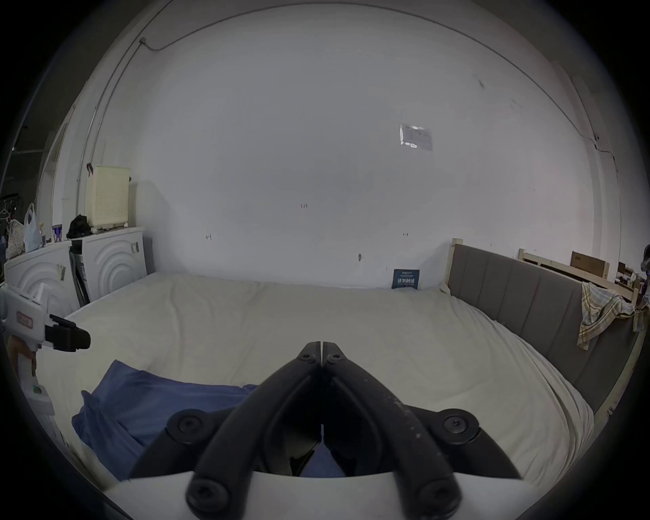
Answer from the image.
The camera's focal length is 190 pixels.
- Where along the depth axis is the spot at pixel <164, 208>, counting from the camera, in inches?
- The camera is 42.4 in from the spot at pixel <164, 208>.
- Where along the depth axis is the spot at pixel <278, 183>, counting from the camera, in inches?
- The camera is 40.9 in from the spot at pixel <278, 183>.
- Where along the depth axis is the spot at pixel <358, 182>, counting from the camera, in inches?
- The camera is 40.6 in from the spot at pixel <358, 182>.
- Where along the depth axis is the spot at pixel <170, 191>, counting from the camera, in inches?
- The camera is 41.4 in from the spot at pixel <170, 191>.
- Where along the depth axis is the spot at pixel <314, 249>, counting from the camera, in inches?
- The camera is 43.8 in from the spot at pixel <314, 249>.
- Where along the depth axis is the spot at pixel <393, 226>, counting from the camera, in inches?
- The camera is 42.4 in from the spot at pixel <393, 226>.
